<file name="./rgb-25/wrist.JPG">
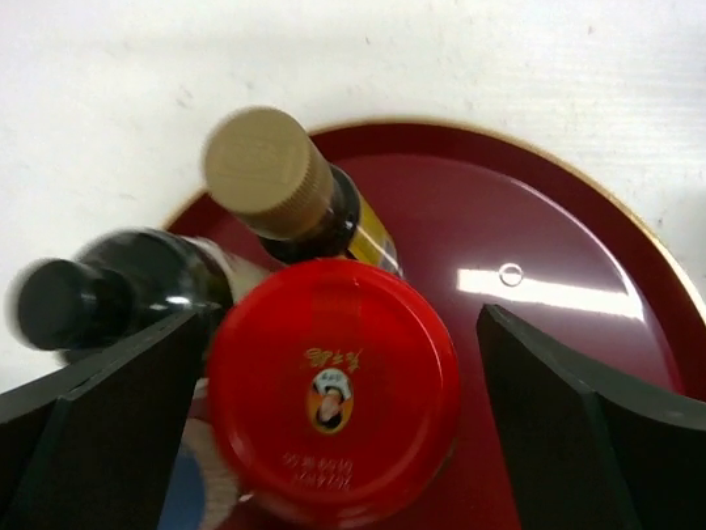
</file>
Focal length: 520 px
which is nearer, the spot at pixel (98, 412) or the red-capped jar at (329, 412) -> spot at pixel (98, 412)
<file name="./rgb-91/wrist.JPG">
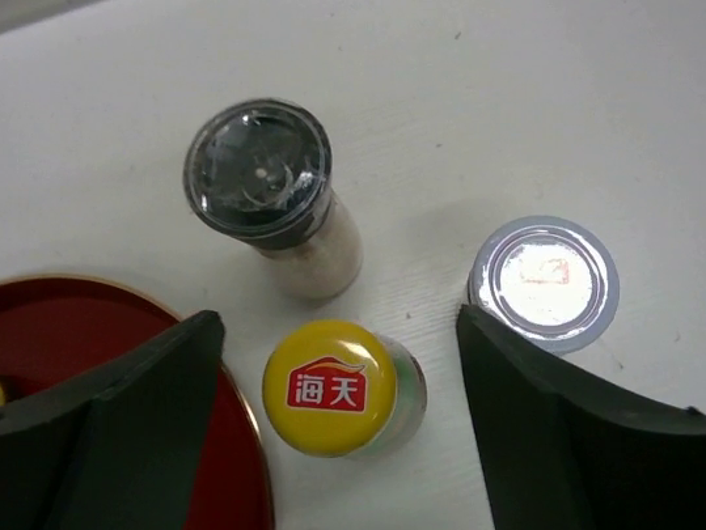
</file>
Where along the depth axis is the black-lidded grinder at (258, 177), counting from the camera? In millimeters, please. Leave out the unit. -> 207
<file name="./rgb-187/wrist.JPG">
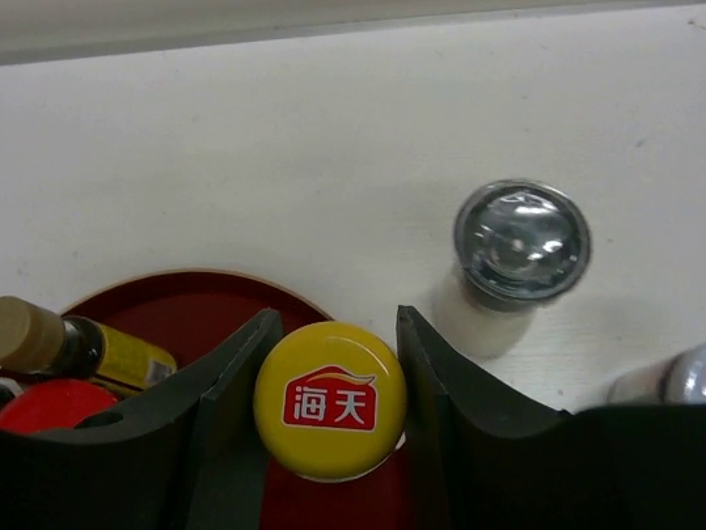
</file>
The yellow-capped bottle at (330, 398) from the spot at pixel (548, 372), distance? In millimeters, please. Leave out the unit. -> 276
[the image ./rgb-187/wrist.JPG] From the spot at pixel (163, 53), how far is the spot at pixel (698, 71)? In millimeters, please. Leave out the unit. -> 465
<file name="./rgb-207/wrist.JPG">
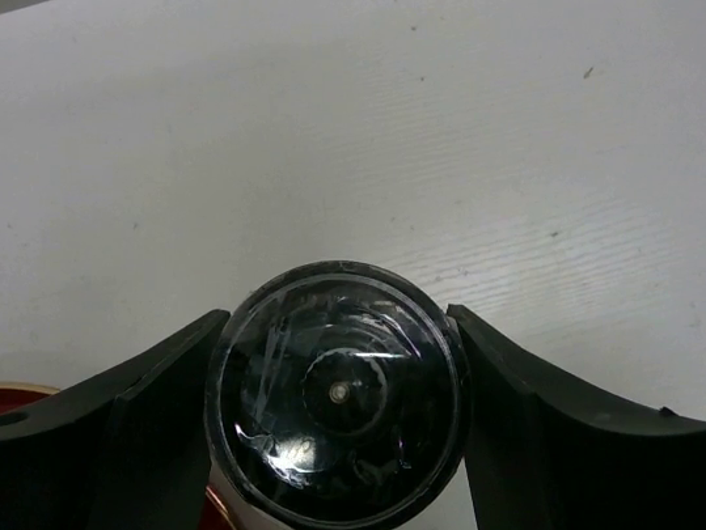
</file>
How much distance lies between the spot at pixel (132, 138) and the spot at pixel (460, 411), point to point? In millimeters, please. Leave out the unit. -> 270
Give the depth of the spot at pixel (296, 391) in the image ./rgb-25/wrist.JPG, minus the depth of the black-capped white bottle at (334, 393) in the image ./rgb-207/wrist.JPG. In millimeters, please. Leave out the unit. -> 22
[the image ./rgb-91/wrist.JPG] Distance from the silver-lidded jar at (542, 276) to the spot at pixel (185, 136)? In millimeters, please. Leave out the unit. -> 271
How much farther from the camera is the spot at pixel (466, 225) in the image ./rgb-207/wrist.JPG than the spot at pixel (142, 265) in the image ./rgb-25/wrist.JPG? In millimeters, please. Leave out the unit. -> 91
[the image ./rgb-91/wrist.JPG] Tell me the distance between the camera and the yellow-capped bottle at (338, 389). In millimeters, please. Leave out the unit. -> 123
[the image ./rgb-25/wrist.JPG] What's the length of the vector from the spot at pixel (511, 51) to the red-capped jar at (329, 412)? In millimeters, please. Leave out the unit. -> 236
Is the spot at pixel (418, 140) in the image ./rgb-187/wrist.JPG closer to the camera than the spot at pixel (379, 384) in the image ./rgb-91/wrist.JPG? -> no
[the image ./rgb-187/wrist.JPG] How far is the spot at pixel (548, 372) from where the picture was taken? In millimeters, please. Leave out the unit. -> 340
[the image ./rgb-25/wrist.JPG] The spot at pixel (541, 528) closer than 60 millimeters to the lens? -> no
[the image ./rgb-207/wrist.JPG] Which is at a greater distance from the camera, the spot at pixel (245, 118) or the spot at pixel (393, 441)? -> spot at pixel (245, 118)
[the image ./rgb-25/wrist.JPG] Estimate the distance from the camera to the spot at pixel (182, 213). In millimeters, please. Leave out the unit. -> 269
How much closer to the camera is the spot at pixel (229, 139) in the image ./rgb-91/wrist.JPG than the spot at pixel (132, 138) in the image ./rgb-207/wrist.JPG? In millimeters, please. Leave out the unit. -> 77
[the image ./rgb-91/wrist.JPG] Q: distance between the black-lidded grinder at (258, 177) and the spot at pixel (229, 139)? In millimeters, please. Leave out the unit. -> 21
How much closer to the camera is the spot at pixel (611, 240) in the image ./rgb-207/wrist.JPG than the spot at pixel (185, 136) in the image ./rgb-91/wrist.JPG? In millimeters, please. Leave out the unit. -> 124
